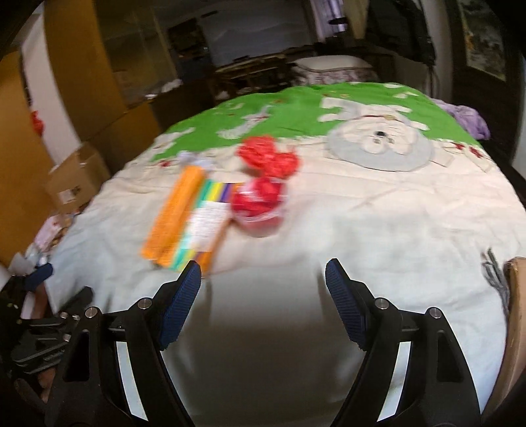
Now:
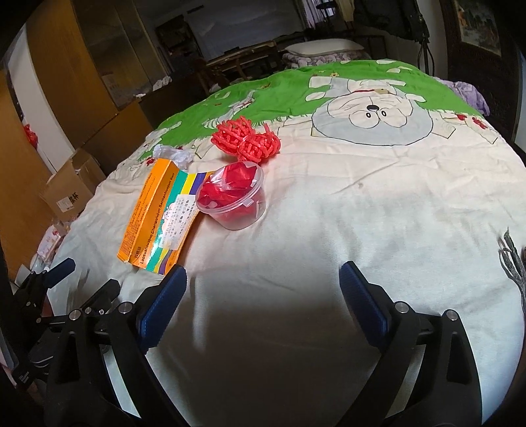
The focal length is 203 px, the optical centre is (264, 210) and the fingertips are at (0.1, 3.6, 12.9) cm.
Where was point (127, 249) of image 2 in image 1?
[154, 248]
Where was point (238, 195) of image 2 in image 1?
[267, 207]
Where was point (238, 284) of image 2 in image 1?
[265, 283]
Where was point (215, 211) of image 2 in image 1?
[246, 219]
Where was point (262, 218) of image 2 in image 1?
[286, 228]
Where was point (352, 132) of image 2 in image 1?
[362, 156]
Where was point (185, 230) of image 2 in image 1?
[216, 234]
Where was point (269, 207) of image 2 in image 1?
[292, 219]
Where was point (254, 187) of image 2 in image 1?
[280, 201]
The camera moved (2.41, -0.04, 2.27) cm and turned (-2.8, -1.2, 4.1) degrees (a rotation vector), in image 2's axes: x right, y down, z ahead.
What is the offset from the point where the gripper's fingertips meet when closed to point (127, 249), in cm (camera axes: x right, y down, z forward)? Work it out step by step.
Same point in image 1: (154, 248)
Lens distortion: too large to triangulate
Estimated depth: about 14.7 cm
Right of the camera: about -12.1 cm
Down from the camera: about 3.5 cm
From the fingertips = (right, down, depth) - fingertips = (-12.1, 3.5, 14.7) - (0.1, 3.6, 12.9) = (-12.2, -0.1, 1.8) cm
Between the fingers? no
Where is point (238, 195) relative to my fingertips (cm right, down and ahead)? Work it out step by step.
Same point in image 1: (267, 207)
Lens distortion: small
Corrected for the turn = (267, 207) rotated by (2.8, 1.2, -4.1) degrees = (271, 197)
Disparity in x = 271 - 238 = 33 px
Pixels from centre = 271 - 264 = 7 px
Depth = (focal length * move right - pixels from centre * move ahead) / disparity = (203 * 2.41 - 7 * 2.27) / 33 = (489.23 - 15.89) / 33 = 473.34 / 33 = 14.3 cm
Right of the camera = (x - centre x) * depth / focal length = (238 - 264) * 14.3 / 203 = -1.8 cm
Down from the camera = (y - centre y) * depth / focal length = (195 - 210) * 14.3 / 203 = -1.1 cm
From the fingertips = (right, down, depth) - fingertips = (-1.8, -1.1, 14.3) - (0.1, 3.6, 12.9) = (-1.9, -4.7, 1.4) cm
Between the fingers? no
